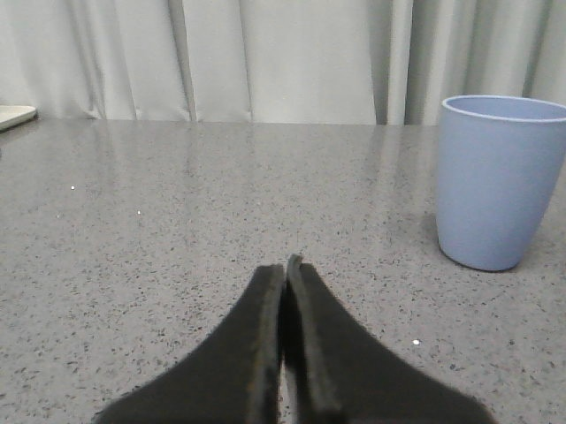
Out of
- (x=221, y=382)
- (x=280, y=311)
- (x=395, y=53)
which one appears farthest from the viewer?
(x=395, y=53)

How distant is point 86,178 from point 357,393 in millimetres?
446

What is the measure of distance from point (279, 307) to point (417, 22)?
65.8 cm

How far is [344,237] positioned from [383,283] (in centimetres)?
6.4

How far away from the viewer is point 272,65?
66.0 centimetres

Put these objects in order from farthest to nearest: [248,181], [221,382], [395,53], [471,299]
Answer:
1. [395,53]
2. [248,181]
3. [471,299]
4. [221,382]

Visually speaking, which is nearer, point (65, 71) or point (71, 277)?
point (71, 277)

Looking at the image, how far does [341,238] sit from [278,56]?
1.328ft

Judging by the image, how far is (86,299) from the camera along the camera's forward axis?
26.1 cm

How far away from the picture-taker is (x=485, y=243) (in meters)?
0.281

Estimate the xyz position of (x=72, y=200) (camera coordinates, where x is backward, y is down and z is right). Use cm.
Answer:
(-39.7, 0.8, -19.2)

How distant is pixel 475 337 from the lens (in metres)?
0.233

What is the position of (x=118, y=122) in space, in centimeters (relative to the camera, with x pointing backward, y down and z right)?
(-67.5, -10.9, -25.7)

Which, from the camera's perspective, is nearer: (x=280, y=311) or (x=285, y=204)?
(x=280, y=311)

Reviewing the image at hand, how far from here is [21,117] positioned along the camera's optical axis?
0.648 m

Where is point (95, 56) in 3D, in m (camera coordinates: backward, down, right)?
(-0.662, -0.206, -0.284)

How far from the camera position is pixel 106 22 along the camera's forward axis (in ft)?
2.072

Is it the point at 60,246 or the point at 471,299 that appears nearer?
the point at 471,299

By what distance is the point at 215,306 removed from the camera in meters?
0.255

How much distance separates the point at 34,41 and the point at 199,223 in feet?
1.590

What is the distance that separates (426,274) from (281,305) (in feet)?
0.700

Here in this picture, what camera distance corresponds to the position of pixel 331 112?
67.3 cm

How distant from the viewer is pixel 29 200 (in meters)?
0.396
